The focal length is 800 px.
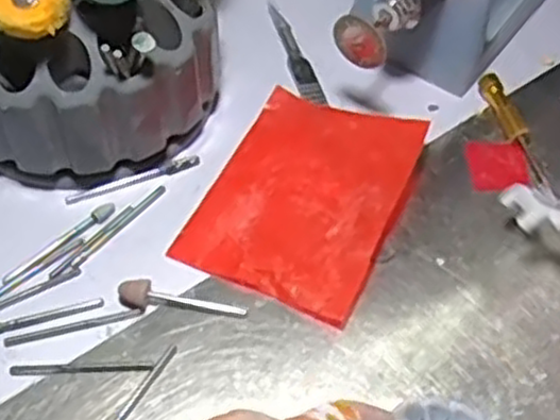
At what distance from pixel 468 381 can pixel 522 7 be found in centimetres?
17.9

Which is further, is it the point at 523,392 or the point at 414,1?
the point at 414,1

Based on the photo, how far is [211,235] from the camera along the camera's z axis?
0.28 metres

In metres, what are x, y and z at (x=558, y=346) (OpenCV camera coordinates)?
(0.090, 0.044, 0.254)

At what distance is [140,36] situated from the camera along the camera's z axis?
0.815 ft

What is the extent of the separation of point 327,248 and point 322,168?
0.04 m

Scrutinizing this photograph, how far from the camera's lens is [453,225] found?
0.931 ft

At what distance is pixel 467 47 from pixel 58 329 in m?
0.19

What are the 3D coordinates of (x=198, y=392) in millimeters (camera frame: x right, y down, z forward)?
(-25, 56, 244)

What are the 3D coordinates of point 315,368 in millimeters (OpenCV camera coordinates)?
(11, 50, 249)

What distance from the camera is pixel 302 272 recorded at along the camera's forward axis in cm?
26.4

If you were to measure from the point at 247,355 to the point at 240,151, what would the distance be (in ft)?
0.28

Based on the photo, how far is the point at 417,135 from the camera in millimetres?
289

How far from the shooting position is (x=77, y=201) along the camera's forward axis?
0.946 ft

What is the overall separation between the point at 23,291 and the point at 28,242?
21 mm

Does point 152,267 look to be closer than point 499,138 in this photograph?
Yes

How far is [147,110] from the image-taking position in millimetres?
271

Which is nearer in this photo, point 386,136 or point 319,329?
point 319,329

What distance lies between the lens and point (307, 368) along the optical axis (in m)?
0.25

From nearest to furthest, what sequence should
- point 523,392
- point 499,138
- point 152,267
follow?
point 523,392, point 152,267, point 499,138

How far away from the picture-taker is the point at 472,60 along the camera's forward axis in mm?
318

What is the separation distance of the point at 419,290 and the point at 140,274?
0.307 feet

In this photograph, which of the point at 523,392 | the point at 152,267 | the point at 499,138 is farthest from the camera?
the point at 499,138
